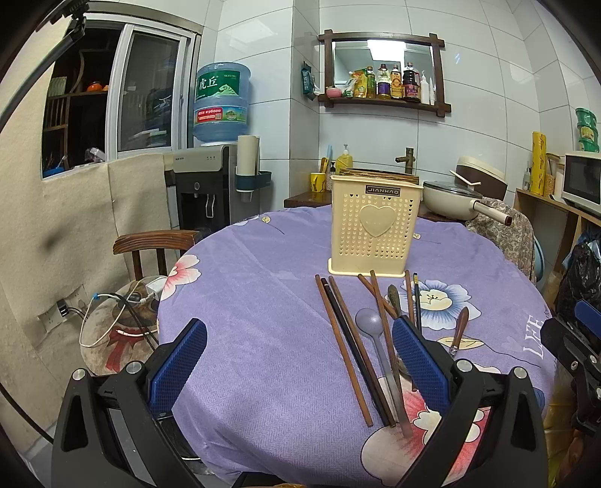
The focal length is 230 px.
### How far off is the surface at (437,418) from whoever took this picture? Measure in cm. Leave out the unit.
12.9

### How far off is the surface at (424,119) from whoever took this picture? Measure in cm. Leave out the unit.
100.8

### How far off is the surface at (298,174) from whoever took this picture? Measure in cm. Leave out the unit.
111.3

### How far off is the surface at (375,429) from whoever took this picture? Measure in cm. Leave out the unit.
13.4

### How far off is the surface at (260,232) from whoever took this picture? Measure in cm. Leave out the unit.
55.3

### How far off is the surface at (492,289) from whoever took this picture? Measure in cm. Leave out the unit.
29.6

